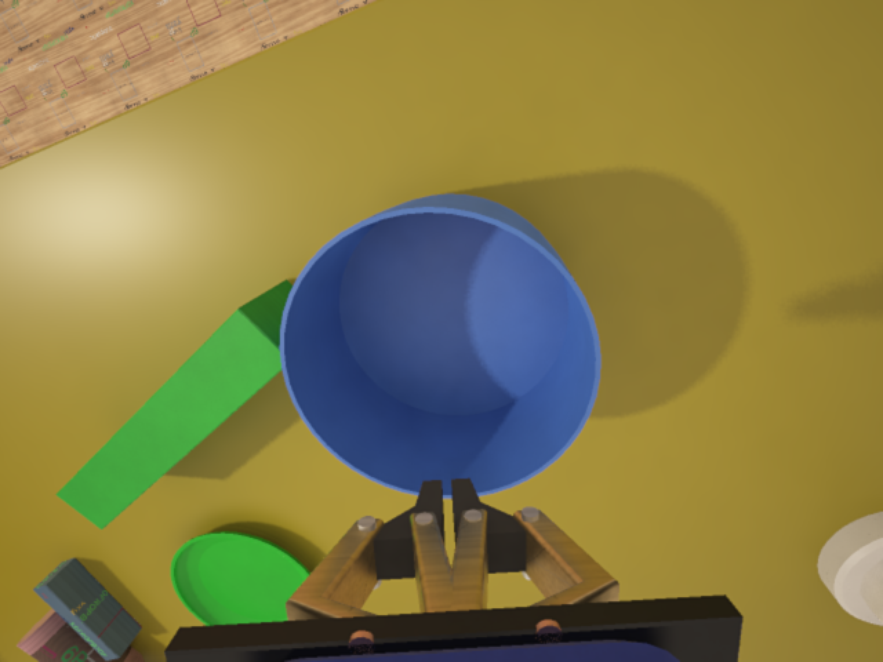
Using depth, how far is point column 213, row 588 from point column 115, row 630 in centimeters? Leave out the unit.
12.0

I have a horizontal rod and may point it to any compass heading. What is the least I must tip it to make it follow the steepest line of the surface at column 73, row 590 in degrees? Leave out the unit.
90

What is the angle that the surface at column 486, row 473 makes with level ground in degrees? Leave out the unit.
90

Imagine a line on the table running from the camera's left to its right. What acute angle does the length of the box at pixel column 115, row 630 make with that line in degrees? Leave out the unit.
64

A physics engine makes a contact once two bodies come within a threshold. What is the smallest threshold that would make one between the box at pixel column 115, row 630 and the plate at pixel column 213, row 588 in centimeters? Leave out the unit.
9.2

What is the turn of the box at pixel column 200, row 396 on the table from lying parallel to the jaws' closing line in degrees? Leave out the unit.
39

